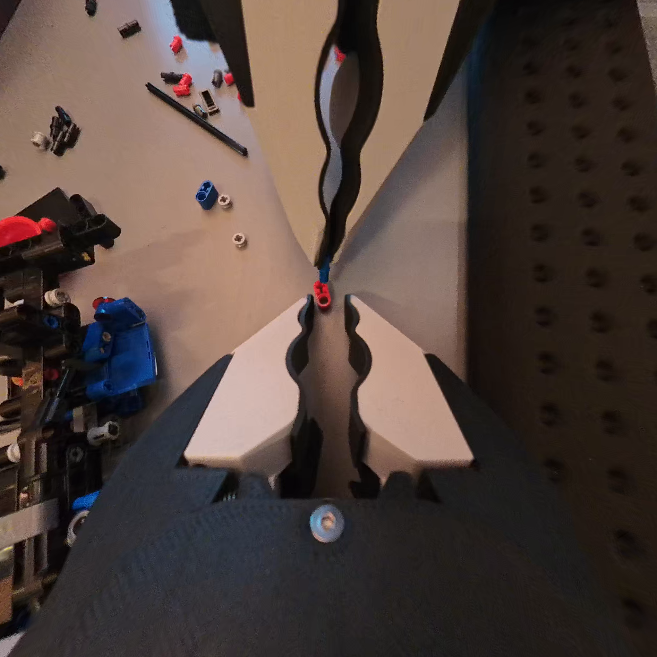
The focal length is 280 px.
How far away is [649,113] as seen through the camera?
5.94 inches

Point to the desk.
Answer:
[169, 219]

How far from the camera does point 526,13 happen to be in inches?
6.86

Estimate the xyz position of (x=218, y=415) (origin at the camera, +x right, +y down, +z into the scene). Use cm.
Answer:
(-2.9, 2.3, 7.3)

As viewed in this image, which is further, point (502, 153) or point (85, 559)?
point (502, 153)

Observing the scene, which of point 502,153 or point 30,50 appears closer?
point 502,153

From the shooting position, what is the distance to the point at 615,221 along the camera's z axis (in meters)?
0.137

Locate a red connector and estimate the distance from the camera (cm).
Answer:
(323,292), 15.0 cm

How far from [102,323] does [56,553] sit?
0.305 feet

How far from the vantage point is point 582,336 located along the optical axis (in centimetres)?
12.4

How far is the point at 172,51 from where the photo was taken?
206 mm

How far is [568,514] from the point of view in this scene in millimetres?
108

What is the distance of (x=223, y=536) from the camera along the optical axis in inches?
1.87

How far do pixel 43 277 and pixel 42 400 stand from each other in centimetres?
5.4

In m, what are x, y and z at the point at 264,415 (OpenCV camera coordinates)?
(-0.017, 0.023, 0.073)

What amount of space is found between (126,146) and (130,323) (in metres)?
0.133

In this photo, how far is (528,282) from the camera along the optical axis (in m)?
0.133

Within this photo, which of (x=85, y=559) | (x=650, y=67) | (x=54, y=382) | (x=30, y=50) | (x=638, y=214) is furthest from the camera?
(x=30, y=50)

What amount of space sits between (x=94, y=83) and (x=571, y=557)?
1.117 feet

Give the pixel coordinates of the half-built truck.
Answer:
(50, 338)
